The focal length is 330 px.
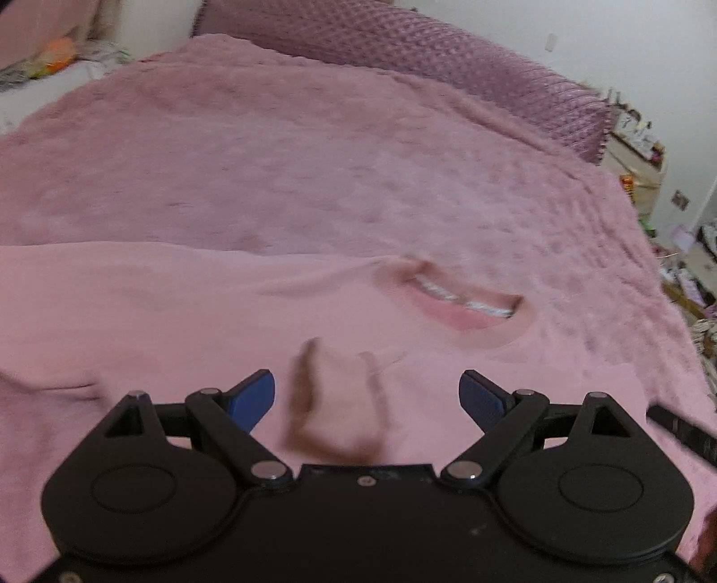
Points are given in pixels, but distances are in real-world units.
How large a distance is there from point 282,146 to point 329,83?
448 mm

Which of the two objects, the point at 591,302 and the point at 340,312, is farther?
the point at 591,302

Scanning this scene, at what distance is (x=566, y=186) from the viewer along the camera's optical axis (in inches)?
37.40

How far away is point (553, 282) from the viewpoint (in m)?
0.537

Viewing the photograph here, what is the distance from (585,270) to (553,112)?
1.001 metres

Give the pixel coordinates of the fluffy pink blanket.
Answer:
(314, 157)

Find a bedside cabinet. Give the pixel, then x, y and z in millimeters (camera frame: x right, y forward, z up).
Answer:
[637, 157], at (1371, 1173, 684)

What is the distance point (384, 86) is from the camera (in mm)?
1023

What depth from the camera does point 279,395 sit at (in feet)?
0.819

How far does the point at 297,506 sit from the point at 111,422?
0.061 meters

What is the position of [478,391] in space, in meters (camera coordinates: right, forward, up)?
(0.043, 0.120, -0.038)

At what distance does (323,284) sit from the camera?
35.6 cm

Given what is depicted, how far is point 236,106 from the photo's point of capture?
775 millimetres

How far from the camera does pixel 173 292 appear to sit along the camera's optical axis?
0.285 m

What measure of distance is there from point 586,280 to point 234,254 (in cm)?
64.9

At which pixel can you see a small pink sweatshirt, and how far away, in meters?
[179, 314], 0.269 meters

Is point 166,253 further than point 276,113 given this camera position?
No

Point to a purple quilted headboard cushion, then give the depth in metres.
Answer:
(448, 63), 1.143 metres

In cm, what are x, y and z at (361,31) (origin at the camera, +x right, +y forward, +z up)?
(-1.9, 110.7, 111.2)

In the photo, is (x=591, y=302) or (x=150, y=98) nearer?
(x=591, y=302)

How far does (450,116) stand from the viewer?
1078 millimetres
